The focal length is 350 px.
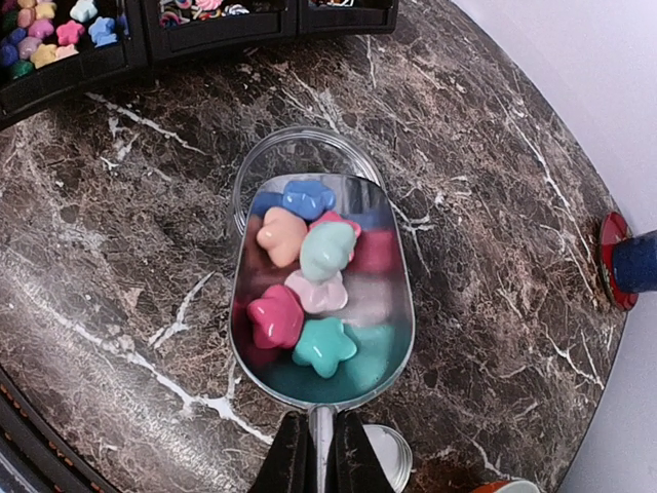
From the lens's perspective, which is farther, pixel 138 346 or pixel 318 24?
pixel 318 24

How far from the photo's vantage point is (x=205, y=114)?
0.28 metres

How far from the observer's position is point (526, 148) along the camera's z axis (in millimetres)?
393

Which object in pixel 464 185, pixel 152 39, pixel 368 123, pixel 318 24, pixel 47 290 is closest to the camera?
pixel 152 39

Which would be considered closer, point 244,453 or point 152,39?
point 152,39

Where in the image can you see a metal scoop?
(390, 339)

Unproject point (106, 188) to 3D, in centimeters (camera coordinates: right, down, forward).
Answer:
(-16.7, -4.6, 23.9)

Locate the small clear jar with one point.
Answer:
(298, 139)

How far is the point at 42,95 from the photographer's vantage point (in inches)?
6.40

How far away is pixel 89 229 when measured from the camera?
0.752ft

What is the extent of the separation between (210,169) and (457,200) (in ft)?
0.77

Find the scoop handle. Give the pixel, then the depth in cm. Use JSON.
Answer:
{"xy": [322, 437], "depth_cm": 7.9}

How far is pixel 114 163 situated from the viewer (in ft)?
0.80

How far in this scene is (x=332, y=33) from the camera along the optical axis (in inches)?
10.53

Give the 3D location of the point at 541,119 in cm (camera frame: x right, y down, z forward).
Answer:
(32.9, -18.8, 42.4)

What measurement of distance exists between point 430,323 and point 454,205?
11.9 cm

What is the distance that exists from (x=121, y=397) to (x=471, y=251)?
0.33 meters

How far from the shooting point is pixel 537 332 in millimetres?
336

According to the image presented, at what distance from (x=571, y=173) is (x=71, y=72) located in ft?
1.94

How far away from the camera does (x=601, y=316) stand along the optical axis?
0.38 meters
